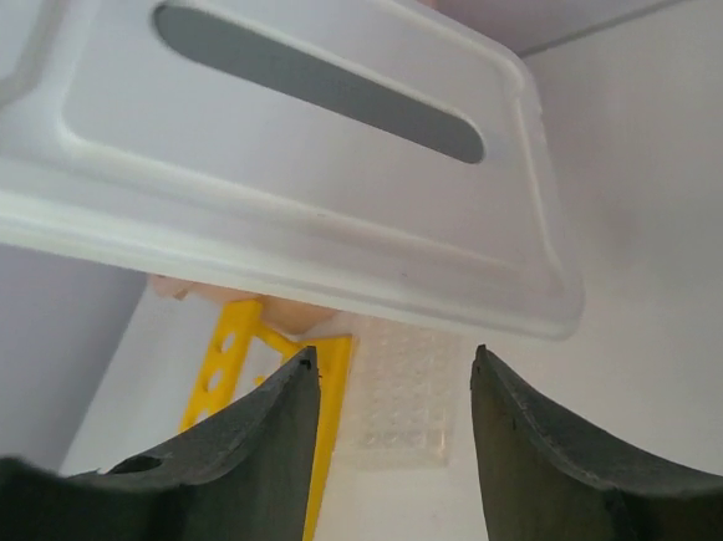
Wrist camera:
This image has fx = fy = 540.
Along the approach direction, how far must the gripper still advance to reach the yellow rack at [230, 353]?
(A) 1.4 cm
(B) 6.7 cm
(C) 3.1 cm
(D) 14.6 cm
D
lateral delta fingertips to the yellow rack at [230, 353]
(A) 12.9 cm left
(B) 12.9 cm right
A
